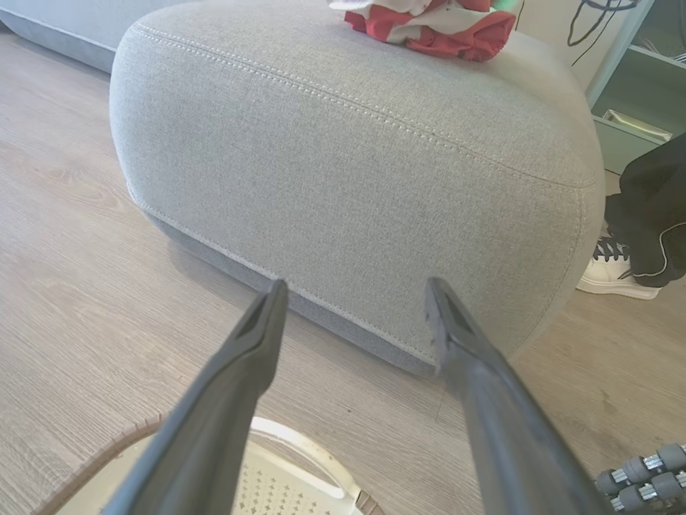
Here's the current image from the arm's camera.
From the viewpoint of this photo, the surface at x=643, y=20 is 42.3 in away.
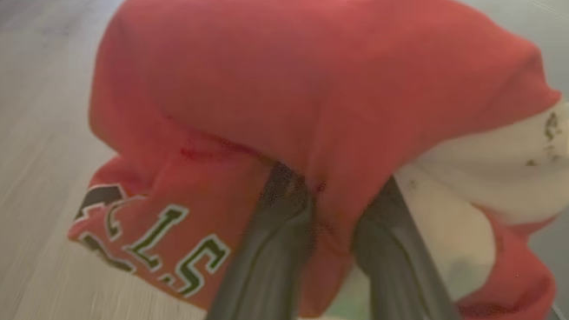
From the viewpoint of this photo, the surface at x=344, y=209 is 3.3 in away.
